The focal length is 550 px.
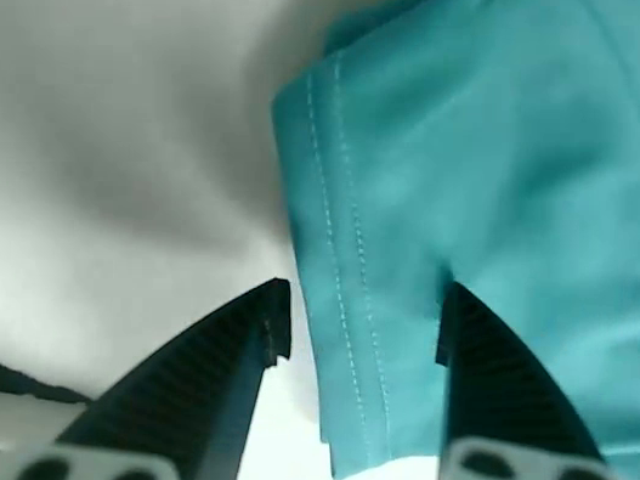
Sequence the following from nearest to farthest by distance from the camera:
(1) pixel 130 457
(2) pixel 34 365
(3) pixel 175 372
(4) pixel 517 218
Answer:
(1) pixel 130 457
(3) pixel 175 372
(4) pixel 517 218
(2) pixel 34 365

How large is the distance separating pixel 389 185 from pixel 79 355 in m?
0.096

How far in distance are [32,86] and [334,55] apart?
0.205ft

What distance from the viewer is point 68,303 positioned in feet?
0.462

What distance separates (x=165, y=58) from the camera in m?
0.107

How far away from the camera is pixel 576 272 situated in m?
0.128

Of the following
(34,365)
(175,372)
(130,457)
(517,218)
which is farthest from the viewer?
(34,365)

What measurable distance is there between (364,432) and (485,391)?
75 mm

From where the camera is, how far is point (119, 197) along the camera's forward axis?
0.124m

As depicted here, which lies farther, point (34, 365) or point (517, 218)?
point (34, 365)

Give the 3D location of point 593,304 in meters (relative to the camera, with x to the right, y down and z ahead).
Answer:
(0.065, 0.015, 0.132)

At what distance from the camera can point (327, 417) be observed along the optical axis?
15.4cm

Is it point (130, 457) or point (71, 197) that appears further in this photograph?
point (71, 197)

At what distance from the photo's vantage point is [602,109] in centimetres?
11.0

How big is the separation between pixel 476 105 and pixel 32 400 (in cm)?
14.1

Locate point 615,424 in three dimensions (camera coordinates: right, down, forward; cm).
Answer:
(8.0, 5.0, 15.0)

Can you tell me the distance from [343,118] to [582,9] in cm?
4.8

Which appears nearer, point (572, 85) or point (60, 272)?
point (572, 85)

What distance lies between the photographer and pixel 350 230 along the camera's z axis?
0.125 metres

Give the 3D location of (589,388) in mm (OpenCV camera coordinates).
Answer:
(70, 38, 144)

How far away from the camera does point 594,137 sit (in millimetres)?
113

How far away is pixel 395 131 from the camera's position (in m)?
0.111

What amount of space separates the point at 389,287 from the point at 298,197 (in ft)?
0.105
